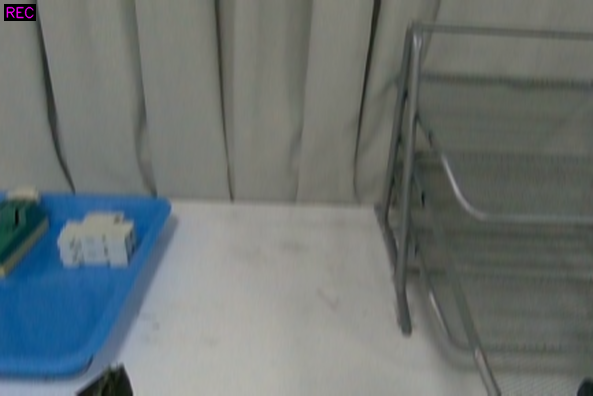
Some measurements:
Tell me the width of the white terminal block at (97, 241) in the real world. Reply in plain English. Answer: It's about 3.4 inches across.
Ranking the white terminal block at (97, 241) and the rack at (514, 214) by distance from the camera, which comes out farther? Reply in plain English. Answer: I'd go with the white terminal block.
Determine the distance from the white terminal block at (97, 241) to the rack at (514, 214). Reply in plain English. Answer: It's about 17.4 inches.
